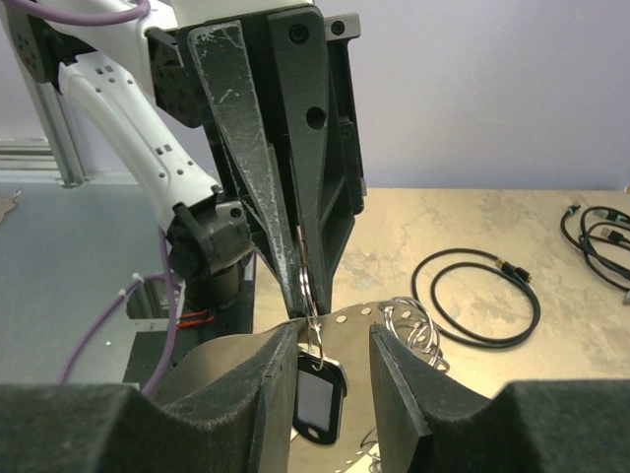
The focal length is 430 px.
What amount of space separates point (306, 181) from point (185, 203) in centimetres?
30.0

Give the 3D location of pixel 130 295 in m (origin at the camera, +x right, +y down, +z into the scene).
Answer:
(-0.226, 0.072, 0.536)

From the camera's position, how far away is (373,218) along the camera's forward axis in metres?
0.69

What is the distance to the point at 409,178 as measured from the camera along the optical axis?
0.79 metres

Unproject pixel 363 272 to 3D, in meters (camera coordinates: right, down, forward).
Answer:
(0.069, 0.050, 0.596)

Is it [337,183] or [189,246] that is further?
[189,246]

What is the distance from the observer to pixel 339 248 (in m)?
0.20

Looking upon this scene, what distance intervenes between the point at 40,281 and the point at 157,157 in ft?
0.83

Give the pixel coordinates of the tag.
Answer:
(317, 402)

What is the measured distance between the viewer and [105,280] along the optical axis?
556mm

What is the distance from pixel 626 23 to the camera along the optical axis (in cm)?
63.2

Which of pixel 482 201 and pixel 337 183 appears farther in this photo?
pixel 482 201

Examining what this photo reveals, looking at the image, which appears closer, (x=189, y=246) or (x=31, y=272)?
(x=189, y=246)

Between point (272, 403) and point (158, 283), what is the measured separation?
50.8cm

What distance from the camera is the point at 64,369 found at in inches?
17.89

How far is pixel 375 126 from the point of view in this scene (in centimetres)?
71.8

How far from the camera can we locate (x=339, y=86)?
0.20m

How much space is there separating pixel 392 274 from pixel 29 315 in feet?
1.47
